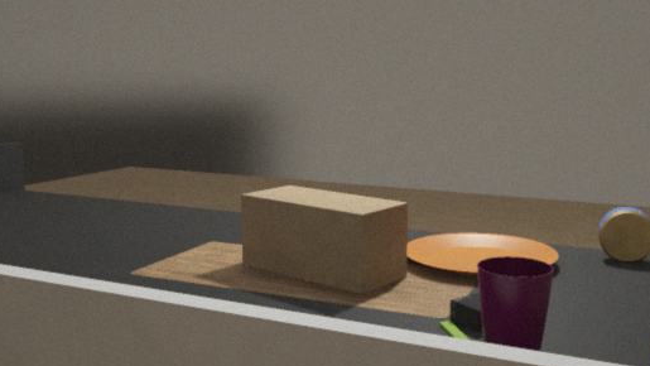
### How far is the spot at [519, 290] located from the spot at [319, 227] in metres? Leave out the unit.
0.357

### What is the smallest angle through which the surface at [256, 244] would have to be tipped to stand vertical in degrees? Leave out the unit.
0

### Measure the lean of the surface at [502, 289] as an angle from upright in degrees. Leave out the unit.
5

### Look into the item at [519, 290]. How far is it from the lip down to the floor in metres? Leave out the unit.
0.094

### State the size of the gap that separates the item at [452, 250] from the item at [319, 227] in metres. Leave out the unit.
0.022

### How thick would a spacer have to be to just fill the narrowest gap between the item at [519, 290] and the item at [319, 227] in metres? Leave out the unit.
0.216

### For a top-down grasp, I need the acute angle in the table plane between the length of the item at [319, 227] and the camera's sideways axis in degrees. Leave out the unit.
42

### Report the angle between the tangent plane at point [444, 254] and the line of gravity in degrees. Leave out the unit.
89

